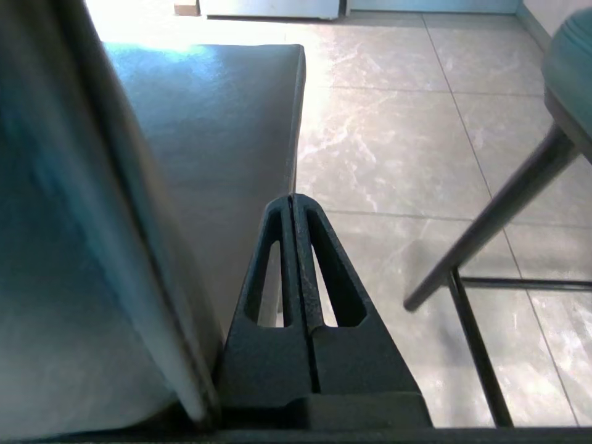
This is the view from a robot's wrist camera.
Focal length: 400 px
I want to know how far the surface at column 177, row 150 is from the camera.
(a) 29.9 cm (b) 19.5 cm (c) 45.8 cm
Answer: a
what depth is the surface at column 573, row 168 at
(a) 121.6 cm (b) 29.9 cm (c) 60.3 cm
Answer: a
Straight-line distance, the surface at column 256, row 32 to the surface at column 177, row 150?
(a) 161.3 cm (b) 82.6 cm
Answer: a
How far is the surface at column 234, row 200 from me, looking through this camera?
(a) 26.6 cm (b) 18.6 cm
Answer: a
